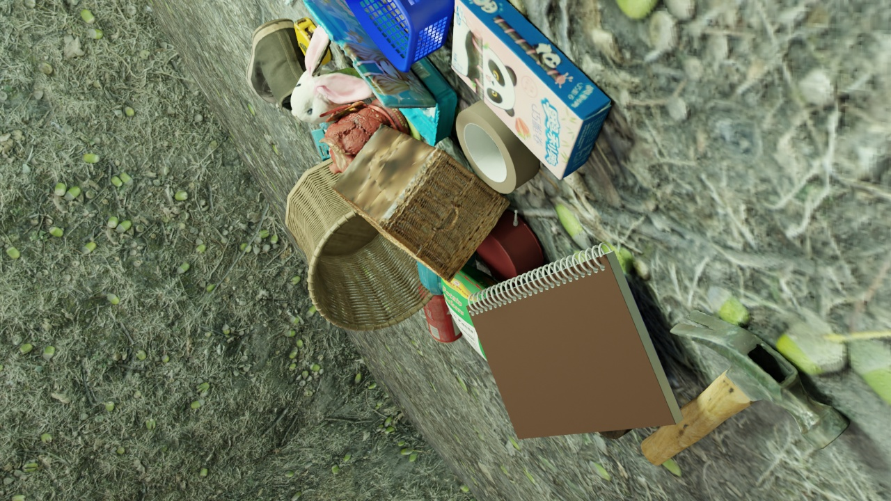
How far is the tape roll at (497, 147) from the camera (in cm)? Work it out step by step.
Endpoints: (458, 114), (524, 183)
True size ≈ 9.5 cm
Size in the image = √((524 − 458)² + (183 − 114)²) = 95 px
Focal length ≈ 640 px
Distance = focal length × true size ÷ size in the image = 640 × 9.5 ÷ 95 = 64.0 cm
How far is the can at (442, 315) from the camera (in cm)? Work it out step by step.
Endpoints: (432, 295), (454, 341)
True size ≈ 8.9 cm
Size in the image = √((454 − 432)² + (341 − 295)²) = 51 px
Distance = focal length × true size ÷ size in the image = 640 × 8.9 ÷ 51 = 111.7 cm
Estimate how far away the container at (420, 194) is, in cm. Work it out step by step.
Endpoints: (358, 152), (480, 245)
True size ≈ 18.0 cm
Size in the image = √((480 − 358)² + (245 − 152)²) = 153 px
Distance = focal length × true size ÷ size in the image = 640 × 18.0 ÷ 153 = 75.3 cm
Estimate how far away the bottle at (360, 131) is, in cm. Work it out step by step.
Endpoints: (330, 167), (408, 123)
True size ≈ 12.0 cm
Size in the image = √((408 − 330)² + (167 − 123)²) = 90 px
Distance = focal length × true size ÷ size in the image = 640 × 12.0 ÷ 90 = 85.3 cm
